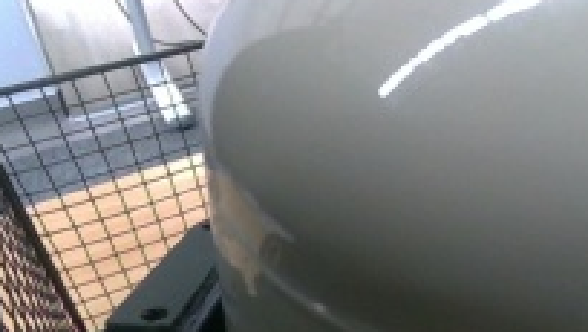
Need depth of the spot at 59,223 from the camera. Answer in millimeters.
Roughly 478 millimetres.
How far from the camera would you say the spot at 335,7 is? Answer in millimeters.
Roughly 53 millimetres.
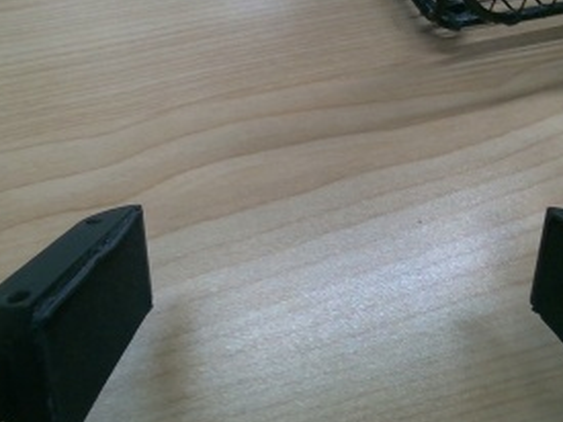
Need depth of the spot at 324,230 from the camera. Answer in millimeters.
Roughly 125 millimetres.
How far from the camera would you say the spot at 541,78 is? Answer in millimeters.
Roughly 153 millimetres.
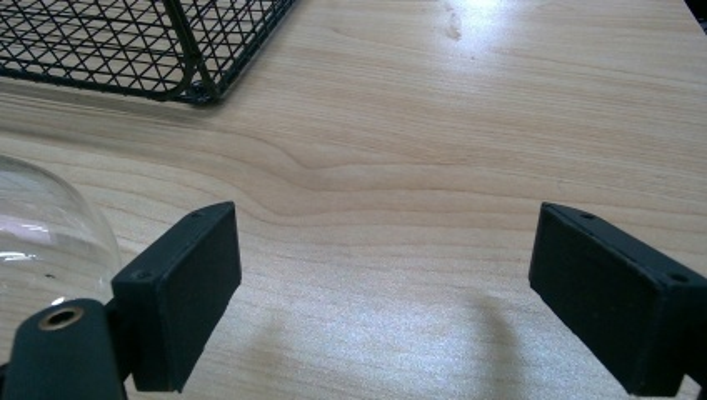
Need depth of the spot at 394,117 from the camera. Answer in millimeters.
Roughly 170 millimetres.
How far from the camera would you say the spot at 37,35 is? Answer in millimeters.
Roughly 221 millimetres.
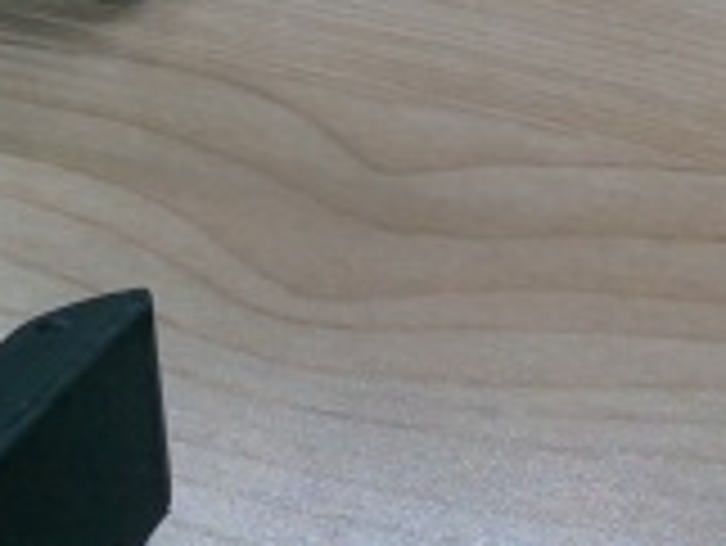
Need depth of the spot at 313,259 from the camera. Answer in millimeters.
Roughly 142 millimetres.
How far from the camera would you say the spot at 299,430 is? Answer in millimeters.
Roughly 125 millimetres.
